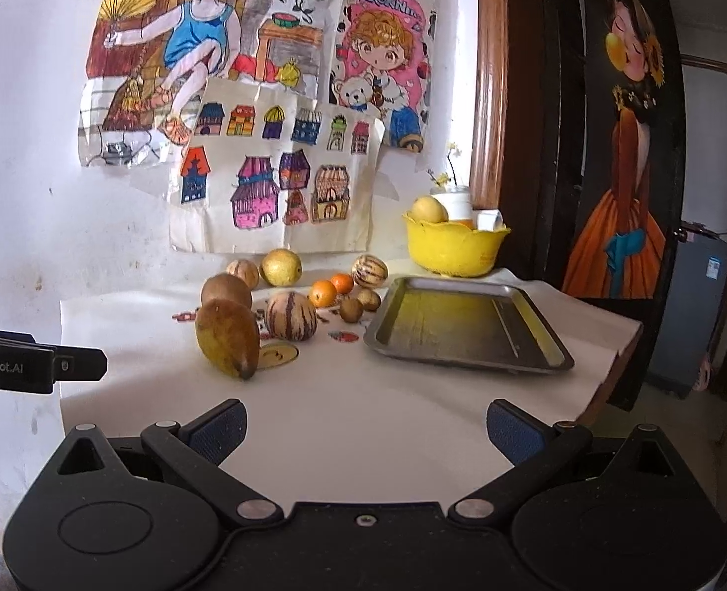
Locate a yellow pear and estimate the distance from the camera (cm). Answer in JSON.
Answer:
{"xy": [281, 267], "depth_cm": 50.0}

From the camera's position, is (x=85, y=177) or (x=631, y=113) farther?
(x=631, y=113)

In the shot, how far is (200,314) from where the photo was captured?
0.277m

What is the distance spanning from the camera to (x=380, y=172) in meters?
0.687

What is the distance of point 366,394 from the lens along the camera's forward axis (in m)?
0.272

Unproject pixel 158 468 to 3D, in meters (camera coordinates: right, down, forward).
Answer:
(-0.049, 0.041, 0.072)

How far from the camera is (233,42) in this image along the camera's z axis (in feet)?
1.417

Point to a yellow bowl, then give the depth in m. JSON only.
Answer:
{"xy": [454, 249], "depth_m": 0.623}

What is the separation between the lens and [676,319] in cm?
130.6

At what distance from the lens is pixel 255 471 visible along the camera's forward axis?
18.3 centimetres

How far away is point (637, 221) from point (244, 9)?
4.047ft

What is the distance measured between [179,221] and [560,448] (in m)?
0.513

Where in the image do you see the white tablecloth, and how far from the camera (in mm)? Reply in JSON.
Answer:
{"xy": [363, 408], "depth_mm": 253}

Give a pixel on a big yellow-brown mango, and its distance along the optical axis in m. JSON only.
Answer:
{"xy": [227, 339], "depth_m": 0.264}

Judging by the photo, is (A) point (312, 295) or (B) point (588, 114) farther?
(B) point (588, 114)

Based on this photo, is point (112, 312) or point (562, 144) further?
point (562, 144)

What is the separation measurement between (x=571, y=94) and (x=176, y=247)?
39.08 inches

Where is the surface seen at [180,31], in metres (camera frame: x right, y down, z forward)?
(-0.252, -0.369, 0.371)

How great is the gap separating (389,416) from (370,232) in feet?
1.661

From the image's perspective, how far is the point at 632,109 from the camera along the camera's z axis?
2.794 feet

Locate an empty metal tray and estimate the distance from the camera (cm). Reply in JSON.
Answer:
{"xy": [467, 324], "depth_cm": 42.9}

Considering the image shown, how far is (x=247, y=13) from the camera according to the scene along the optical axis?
423 millimetres

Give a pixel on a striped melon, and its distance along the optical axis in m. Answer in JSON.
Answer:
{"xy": [290, 316], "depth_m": 0.339}
